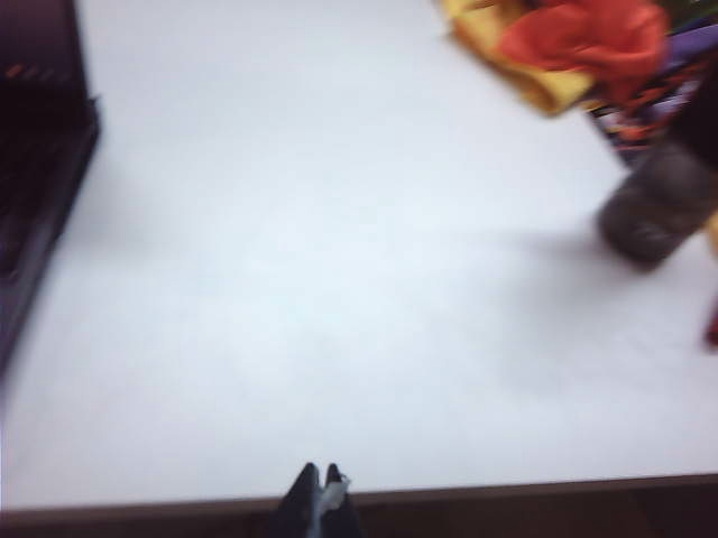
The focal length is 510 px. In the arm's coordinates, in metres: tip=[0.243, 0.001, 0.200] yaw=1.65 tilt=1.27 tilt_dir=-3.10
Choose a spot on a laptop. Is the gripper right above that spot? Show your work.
Laptop: at (48, 123)
Where the gripper would land: below the image
Error right in the image ≈ -0.195 m
Error up in the image ≈ 0.261 m
Image right, in the arm's axes = (cos(yaw), sin(yaw)) = (cos(1.65), sin(1.65)) = (-0.079, 0.997)
Image up, in the arm's axes = (-sin(yaw), cos(yaw)) = (-0.997, -0.079)
Move = error right · image right + error up · image up = -0.195 · (-0.079, 0.997) + 0.261 · (-0.997, -0.079) = (-0.245, -0.215) m
New position = tip + move = (0.243, 0.001) + (-0.245, -0.215) = (-0.002, -0.214) m
Distance to move = √((-0.245)² + (-0.215)²) = 0.326 m
Lined up (within 0.02 m)? 0.326 ≥ 0.02, so no
